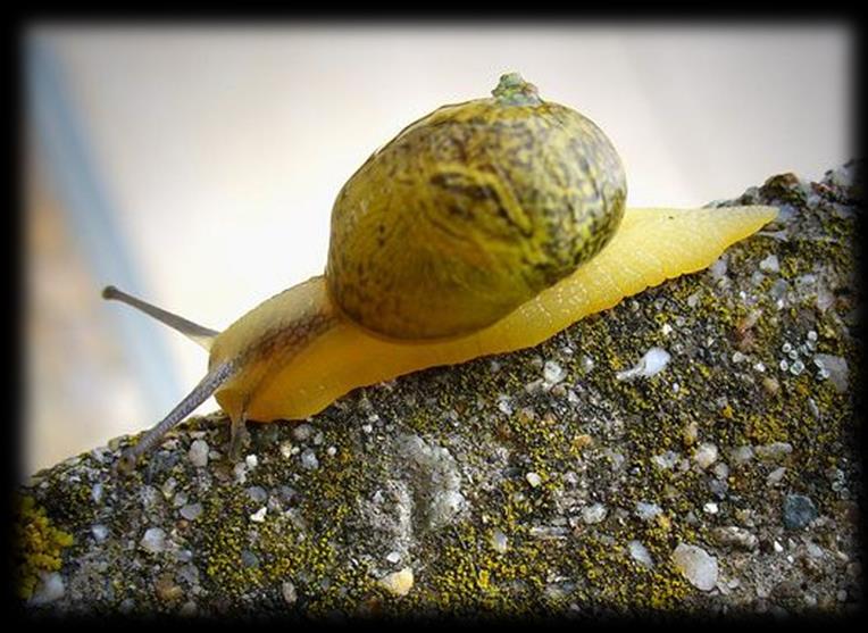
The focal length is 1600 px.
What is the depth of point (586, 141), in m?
0.10
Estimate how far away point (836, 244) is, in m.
0.11
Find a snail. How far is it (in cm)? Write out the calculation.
Position in the image: (449, 259)
Opposite edges: (122, 455), (776, 209)
Apparent size = √((776 − 122)² + (455 − 209)²) = 699 px
True size ≈ 4.4 cm
Distance = focal length × true size / apparent size = 1600 × 4.4 / 699 = 10.1 cm
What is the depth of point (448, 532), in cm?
10.2
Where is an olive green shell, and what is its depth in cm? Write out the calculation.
Position in the image: (472, 215)
Opposite edges: (331, 294), (606, 138)
Apparent size = √((606 − 331)² + (294 − 138)²) = 316 px
True size ≈ 2.0 cm
Distance = focal length × true size / apparent size = 1600 × 2.0 / 316 = 10.1 cm
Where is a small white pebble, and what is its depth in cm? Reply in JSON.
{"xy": [647, 365], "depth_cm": 10.6}
